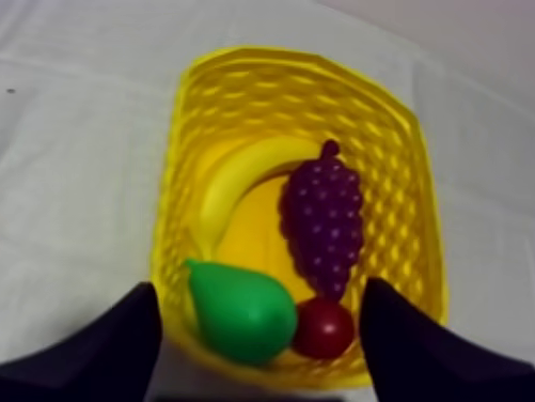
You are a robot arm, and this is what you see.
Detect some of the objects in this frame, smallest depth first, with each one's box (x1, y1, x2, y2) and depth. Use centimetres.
green toy pear: [185, 259, 297, 366], 20.1 cm
red toy apple: [293, 297, 355, 359], 27.8 cm
yellow plastic basket: [152, 47, 447, 390], 30.1 cm
yellow toy banana: [188, 136, 320, 260], 30.4 cm
purple toy grape bunch: [282, 140, 363, 300], 30.8 cm

